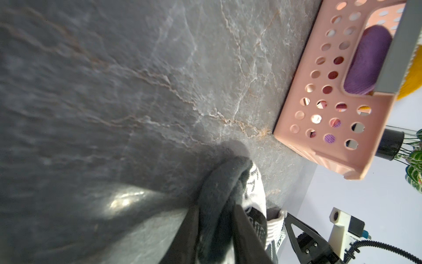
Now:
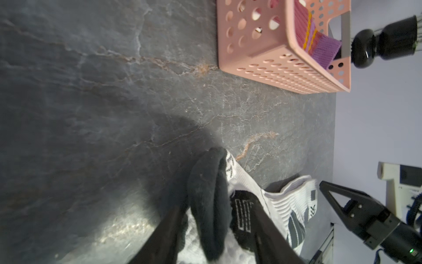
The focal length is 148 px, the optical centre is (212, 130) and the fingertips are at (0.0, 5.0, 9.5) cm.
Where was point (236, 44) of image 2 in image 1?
[302, 130]
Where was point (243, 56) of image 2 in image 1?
[305, 145]
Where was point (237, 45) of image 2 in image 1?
[303, 132]
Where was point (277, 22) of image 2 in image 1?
[354, 146]
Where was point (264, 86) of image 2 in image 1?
[289, 150]
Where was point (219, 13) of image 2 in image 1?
[293, 88]
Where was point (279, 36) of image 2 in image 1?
[352, 159]
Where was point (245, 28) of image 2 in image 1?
[319, 125]
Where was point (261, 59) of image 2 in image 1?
[321, 158]
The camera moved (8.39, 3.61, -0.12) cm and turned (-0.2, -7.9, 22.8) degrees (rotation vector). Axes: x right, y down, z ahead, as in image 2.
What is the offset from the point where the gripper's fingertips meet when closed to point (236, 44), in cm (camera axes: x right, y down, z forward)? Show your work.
In image 1: (302, 130)
Lens distortion: small
With the camera's turn undone = (302, 130) rotated by (0.2, 7.9, -22.8) degrees = (324, 87)
Parallax in x = 324 - 236 = 88 px
Pixels from centre = 324 - 212 = 112 px
Depth = (focal length * move right - pixels from centre * move ahead) / parallax = (148 * 8.39 - 112 * (-0.12)) / 88 = (1241.72 - (-13.44)) / 88 = 1255.16 / 88 = 14.3 cm
Right of the camera ~ 2.3 cm
Down from the camera ~ -7.8 cm
From the fingertips = (right, down, depth) - fingertips = (2.3, -7.8, 14.3) - (0.0, 5.0, 9.5) = (2.3, -12.8, 4.8) cm
Between the fingers? no
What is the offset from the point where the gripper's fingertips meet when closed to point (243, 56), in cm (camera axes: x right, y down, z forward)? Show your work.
In image 1: (305, 145)
Lens distortion: small
With the camera's turn undone = (305, 145) rotated by (0.2, 7.9, -22.8) degrees = (334, 101)
Parallax in x = 334 - 243 = 91 px
Pixels from centre = 334 - 212 = 122 px
Depth = (focal length * move right - pixels from centre * move ahead) / parallax = (148 * 8.39 - 122 * (-0.12)) / 91 = (1241.72 - (-14.64)) / 91 = 1256.36 / 91 = 13.8 cm
Right of the camera ~ 2.8 cm
Down from the camera ~ -6.4 cm
From the fingertips = (right, down, depth) - fingertips = (2.8, -6.4, 13.8) - (0.0, 5.0, 9.5) = (2.8, -11.4, 4.3) cm
Between the fingers? no
